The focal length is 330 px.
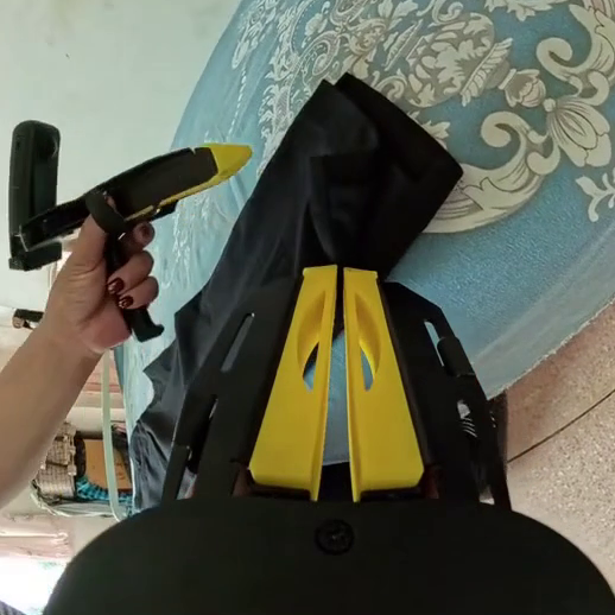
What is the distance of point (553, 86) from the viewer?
0.096 meters

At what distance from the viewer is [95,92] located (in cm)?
57.3

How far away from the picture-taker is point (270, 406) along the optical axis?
0.245ft

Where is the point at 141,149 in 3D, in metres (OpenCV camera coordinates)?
(-0.430, -0.393, 0.734)

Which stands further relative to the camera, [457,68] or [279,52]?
[279,52]

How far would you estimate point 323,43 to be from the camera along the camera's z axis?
23.4 cm

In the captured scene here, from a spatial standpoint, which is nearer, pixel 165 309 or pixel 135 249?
pixel 135 249

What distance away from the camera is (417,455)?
0.063 meters

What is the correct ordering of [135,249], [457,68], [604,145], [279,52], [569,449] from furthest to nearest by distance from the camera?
[569,449] > [279,52] > [135,249] > [457,68] > [604,145]

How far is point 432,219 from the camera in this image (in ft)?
0.482

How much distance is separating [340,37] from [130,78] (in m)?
0.630

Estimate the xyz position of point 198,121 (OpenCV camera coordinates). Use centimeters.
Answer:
(-21.1, -34.3, 54.9)

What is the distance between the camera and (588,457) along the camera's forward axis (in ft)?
1.380

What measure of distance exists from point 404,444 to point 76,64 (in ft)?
2.890

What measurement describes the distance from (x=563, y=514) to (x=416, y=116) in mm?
714

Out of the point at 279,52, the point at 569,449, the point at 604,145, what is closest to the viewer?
the point at 604,145

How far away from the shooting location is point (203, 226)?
417mm

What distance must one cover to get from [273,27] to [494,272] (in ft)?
1.357

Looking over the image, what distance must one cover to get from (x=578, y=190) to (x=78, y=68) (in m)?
0.880

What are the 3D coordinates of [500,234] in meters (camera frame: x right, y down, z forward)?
(0.085, -0.031, 0.129)

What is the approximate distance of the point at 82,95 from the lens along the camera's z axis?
0.567 meters

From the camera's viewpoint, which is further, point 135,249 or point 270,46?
point 270,46

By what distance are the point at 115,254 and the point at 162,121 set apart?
2.208ft
